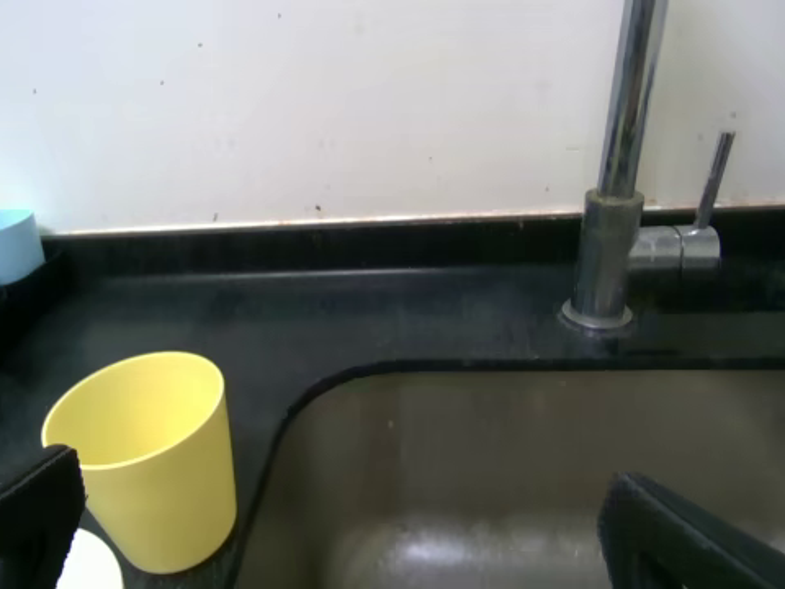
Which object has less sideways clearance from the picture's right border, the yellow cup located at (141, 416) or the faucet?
the faucet
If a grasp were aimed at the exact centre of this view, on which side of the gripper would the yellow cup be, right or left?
left
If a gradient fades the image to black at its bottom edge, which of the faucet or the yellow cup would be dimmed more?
the yellow cup
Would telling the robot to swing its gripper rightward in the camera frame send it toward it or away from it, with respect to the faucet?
toward it
